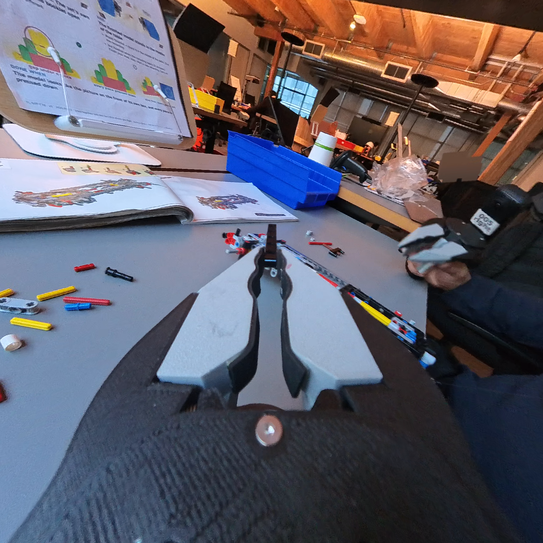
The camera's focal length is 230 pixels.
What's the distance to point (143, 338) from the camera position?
~8 centimetres
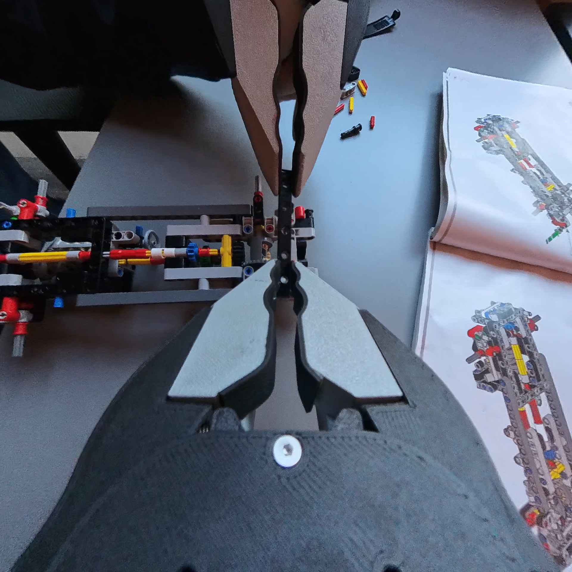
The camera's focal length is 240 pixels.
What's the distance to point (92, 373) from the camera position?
~19 centimetres
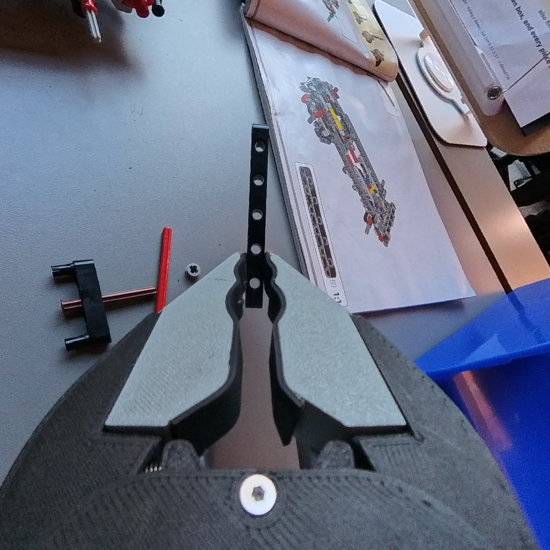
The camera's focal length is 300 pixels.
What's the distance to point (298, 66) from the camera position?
~28 centimetres
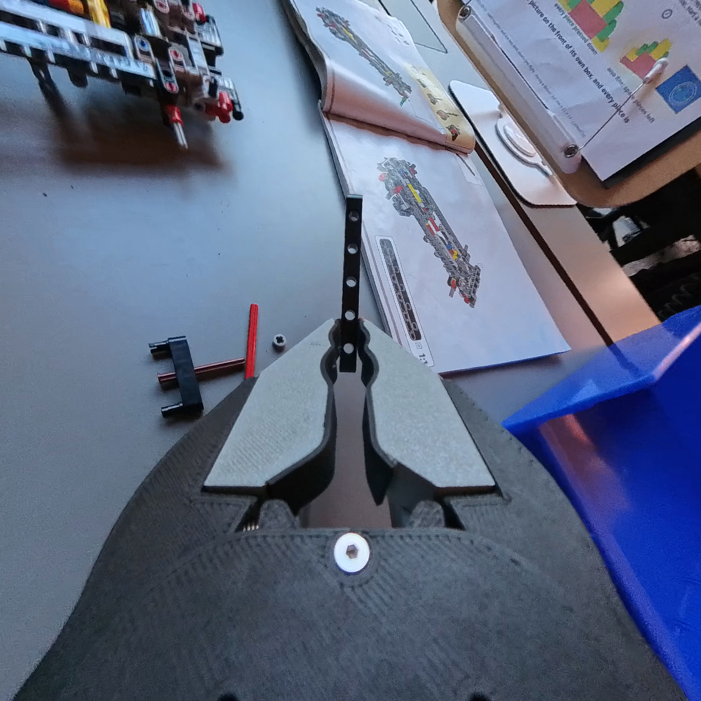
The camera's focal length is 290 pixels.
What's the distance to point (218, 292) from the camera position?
~17 centimetres
